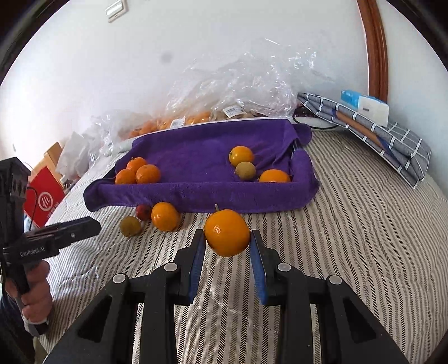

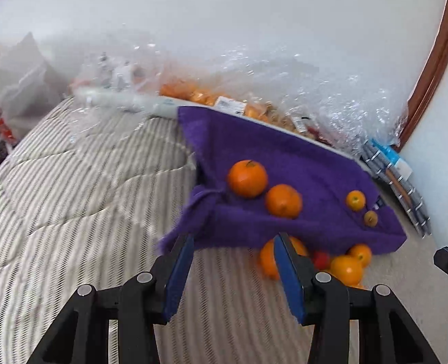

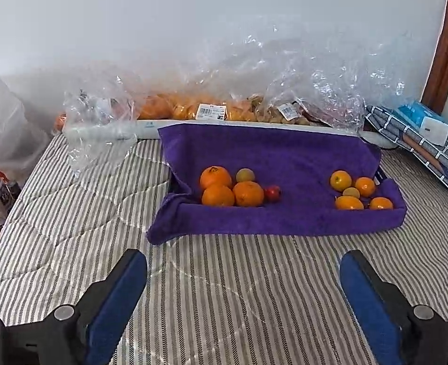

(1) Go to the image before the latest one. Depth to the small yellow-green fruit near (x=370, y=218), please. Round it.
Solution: around 10 inches
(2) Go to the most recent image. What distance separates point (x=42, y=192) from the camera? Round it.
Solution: around 15 inches
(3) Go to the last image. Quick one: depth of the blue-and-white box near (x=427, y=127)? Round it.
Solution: around 20 inches
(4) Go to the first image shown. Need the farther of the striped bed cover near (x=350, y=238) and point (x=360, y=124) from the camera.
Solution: point (x=360, y=124)
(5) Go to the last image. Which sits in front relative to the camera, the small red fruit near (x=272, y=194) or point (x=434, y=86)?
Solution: the small red fruit near (x=272, y=194)
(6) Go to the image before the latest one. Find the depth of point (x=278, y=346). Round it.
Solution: around 5 inches
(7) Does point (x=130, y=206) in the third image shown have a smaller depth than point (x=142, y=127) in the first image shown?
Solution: yes
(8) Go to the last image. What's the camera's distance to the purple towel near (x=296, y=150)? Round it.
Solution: around 20 inches
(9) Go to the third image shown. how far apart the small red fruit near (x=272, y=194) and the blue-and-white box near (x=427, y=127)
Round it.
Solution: around 17 inches
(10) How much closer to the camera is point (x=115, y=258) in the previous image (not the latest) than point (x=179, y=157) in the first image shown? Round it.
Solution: 7 inches
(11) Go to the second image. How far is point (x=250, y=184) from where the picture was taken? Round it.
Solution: around 9 inches
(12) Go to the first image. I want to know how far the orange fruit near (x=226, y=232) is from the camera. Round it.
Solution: around 4 inches
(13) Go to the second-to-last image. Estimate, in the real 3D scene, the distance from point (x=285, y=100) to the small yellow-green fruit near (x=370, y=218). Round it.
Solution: around 12 inches
